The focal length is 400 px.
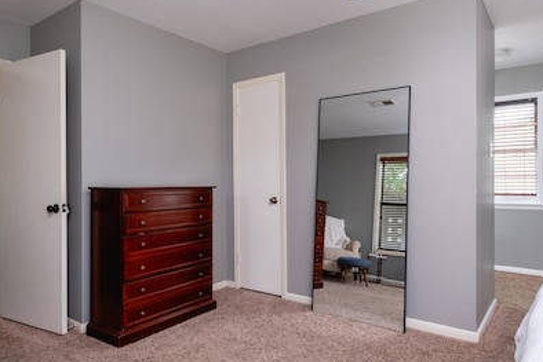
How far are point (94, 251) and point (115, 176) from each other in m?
0.59

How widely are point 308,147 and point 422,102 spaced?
1.05 m

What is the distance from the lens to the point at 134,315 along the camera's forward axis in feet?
9.17

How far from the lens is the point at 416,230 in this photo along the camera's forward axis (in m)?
3.04

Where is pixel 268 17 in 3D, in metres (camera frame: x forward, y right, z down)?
(3.25, -0.03, -1.36)

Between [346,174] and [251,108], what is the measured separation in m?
1.24

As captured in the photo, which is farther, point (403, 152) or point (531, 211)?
point (531, 211)

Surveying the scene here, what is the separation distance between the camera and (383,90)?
3172 mm

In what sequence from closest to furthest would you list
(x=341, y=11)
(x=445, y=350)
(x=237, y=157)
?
(x=445, y=350)
(x=341, y=11)
(x=237, y=157)

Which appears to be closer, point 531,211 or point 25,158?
point 25,158

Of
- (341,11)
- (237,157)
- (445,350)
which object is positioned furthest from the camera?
(237,157)

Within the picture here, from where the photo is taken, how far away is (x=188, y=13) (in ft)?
10.3

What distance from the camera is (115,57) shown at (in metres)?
3.11

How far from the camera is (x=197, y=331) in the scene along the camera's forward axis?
296 cm

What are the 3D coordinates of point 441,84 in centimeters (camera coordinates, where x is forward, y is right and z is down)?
(291, 124, -71)

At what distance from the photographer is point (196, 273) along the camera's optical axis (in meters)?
3.31

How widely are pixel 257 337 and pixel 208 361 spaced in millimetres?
465

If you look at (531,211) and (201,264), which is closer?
(201,264)

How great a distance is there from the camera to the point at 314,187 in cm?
356

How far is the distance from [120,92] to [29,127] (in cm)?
72

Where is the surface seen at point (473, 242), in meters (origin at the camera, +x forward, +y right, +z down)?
(2.80, 1.39, 0.42)

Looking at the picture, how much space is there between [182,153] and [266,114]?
0.89m

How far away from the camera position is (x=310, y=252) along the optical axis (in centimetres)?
359
